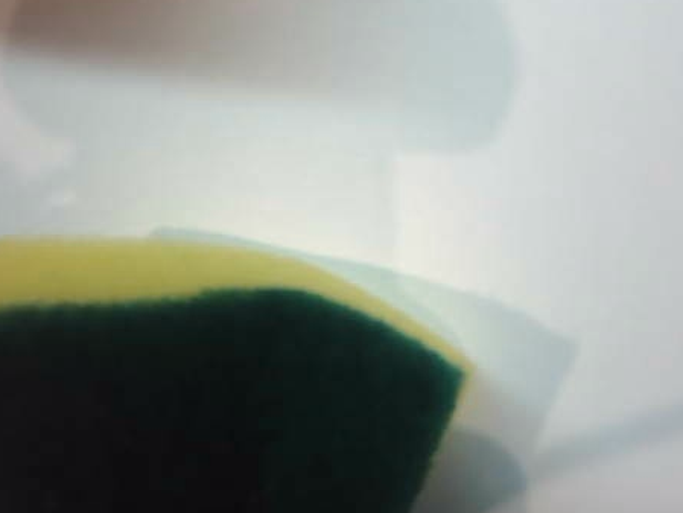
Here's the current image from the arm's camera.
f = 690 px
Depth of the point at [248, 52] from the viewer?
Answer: about 4 inches
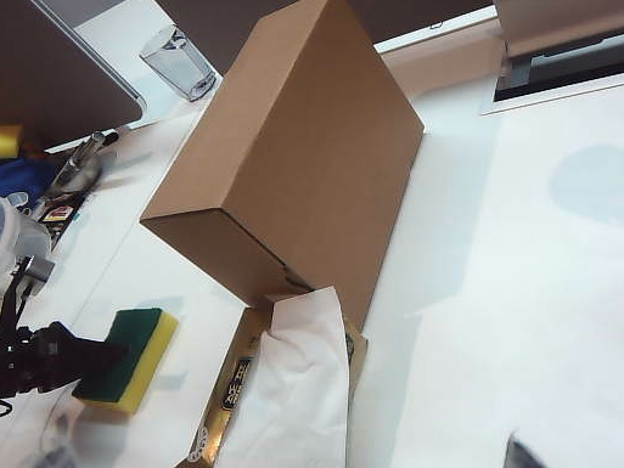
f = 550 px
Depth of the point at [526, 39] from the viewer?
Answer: about 22 inches
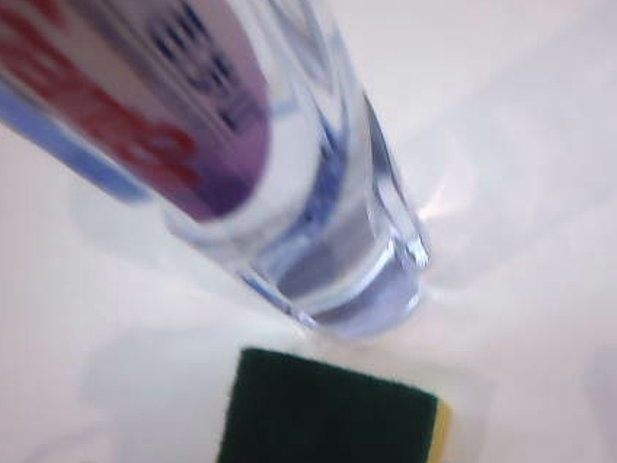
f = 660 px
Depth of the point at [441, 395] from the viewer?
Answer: about 9 inches
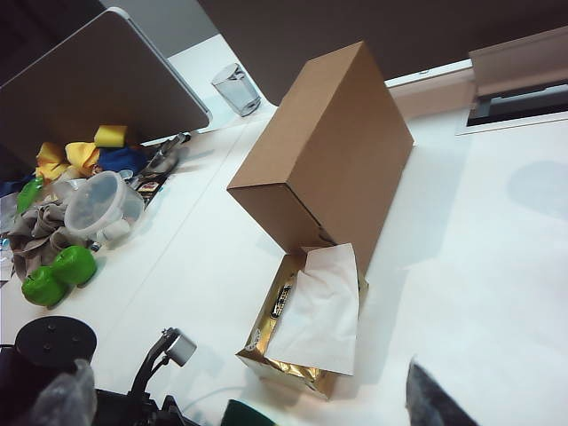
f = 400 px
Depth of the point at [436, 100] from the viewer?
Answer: about 25 inches
